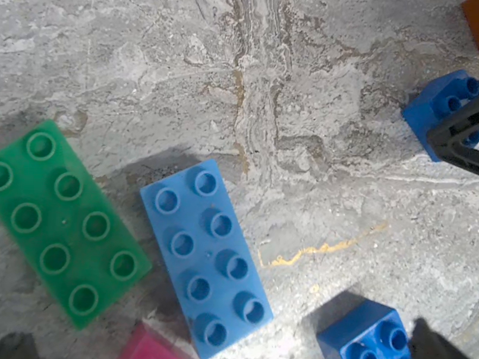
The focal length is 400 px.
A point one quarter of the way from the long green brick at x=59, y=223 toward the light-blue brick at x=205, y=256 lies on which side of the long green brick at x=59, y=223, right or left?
Right.
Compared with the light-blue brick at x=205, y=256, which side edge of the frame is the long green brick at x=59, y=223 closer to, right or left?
Left.
